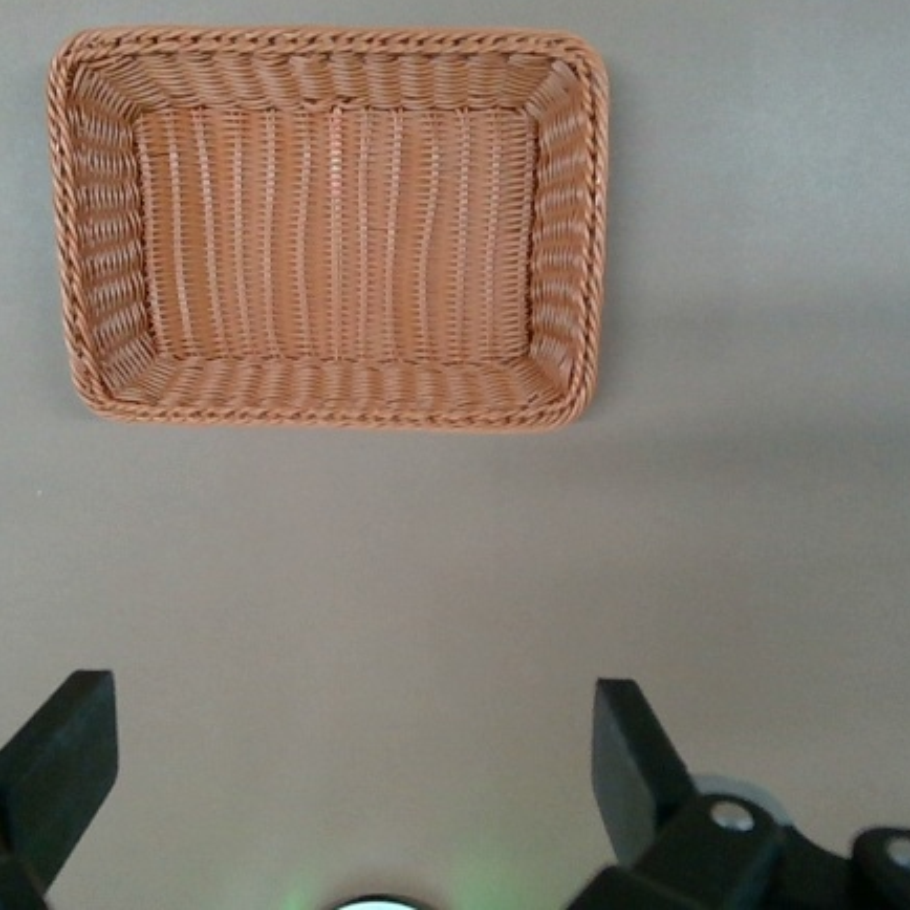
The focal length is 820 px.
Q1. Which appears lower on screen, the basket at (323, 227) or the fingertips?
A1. The fingertips.

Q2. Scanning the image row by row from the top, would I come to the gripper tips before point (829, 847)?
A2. Yes.

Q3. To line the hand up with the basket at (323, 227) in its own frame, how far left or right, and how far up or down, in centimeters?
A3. Left: 4.8 cm / up: 15.7 cm.

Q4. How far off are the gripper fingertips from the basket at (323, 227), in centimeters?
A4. 44.5 cm.

